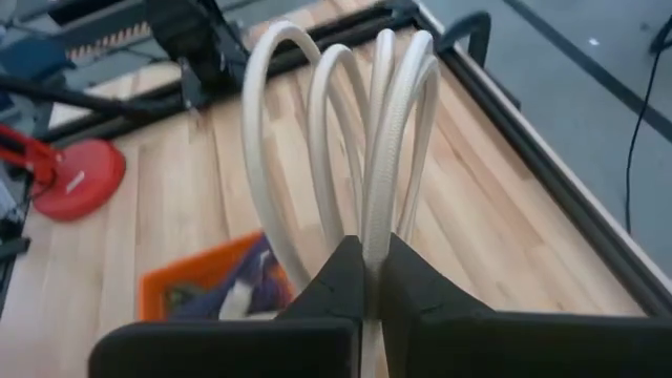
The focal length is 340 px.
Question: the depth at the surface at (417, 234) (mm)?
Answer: The surface at (417, 234) sits about 403 millimeters away.

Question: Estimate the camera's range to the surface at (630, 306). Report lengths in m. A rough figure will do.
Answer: Roughly 0.32 meters.

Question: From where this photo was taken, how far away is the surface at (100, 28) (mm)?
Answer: About 879 millimeters from the camera.

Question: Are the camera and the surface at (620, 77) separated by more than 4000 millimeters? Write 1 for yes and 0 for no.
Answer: 0

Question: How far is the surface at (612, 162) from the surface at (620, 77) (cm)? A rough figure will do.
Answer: approx 47 centimeters

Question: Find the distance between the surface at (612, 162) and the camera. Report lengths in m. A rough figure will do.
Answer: I'd say 1.27 meters.

